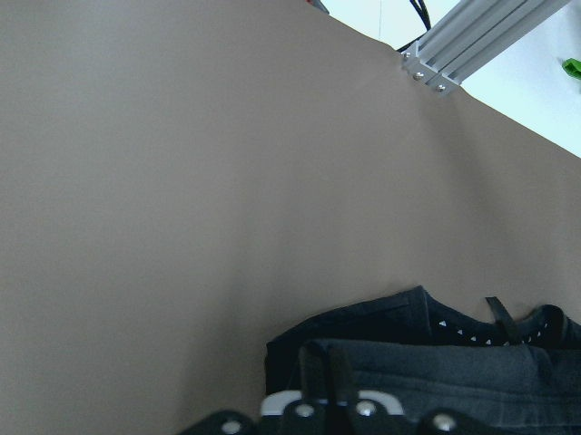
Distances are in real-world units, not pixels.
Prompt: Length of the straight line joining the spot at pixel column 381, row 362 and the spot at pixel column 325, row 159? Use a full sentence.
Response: The real-world distance between the spot at pixel column 381, row 362 and the spot at pixel column 325, row 159 is approximately 19.5 cm.

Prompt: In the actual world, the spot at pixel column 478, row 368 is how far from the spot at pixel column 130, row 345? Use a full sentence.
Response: The direct distance between the spot at pixel column 478, row 368 and the spot at pixel column 130, row 345 works out to 24.1 cm.

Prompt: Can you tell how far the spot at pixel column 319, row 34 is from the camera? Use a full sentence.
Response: From where the picture was taken, the spot at pixel column 319, row 34 is about 44.0 cm away.

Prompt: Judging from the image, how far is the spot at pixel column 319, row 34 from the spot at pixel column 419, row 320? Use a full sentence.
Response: Between the spot at pixel column 319, row 34 and the spot at pixel column 419, row 320, the distance is 30.1 cm.

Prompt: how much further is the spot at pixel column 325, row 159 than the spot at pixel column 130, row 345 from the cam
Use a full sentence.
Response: The spot at pixel column 325, row 159 is farther from the camera than the spot at pixel column 130, row 345 by 14.1 cm.

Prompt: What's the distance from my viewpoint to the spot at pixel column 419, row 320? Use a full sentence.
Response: The range from the camera to the spot at pixel column 419, row 320 is 35.7 cm.

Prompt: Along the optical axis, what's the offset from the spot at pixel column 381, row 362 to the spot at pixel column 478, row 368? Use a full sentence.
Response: In this image, the spot at pixel column 478, row 368 is behind the spot at pixel column 381, row 362 by roughly 5.8 cm.

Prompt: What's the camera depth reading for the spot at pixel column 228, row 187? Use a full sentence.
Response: The distance from the camera to the spot at pixel column 228, row 187 is 32.1 cm.

